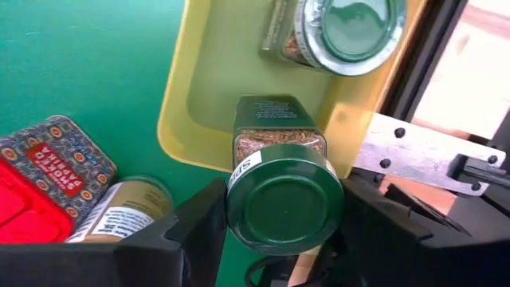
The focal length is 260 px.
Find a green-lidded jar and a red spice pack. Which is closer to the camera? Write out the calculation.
Green-lidded jar: at (285, 190), depth ≈ 8.8 cm
Red spice pack: at (50, 151), depth ≈ 16.5 cm
Comparison: 8.8 < 16.5
Answer: green-lidded jar
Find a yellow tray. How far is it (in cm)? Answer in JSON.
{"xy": [220, 71], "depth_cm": 21.2}
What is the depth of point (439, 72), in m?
0.243
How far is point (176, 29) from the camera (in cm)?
19.9
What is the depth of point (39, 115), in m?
0.202
